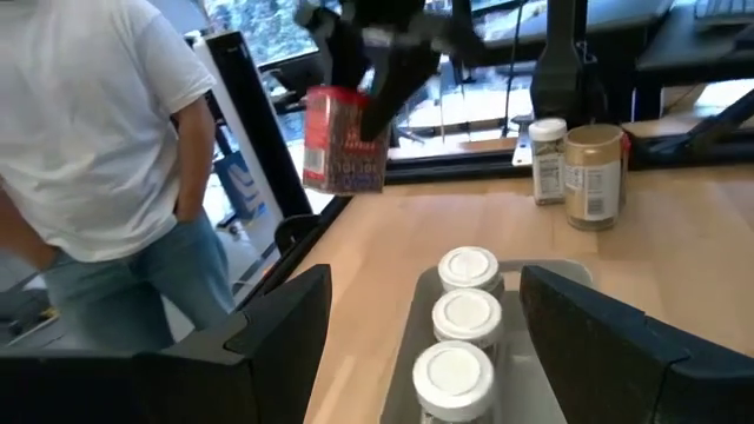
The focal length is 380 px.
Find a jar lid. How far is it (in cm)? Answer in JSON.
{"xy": [454, 371], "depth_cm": 21.4}
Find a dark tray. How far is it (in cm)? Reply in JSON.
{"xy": [527, 404], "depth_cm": 29.8}
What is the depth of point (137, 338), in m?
0.957
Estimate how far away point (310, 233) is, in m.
0.597
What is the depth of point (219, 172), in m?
2.749
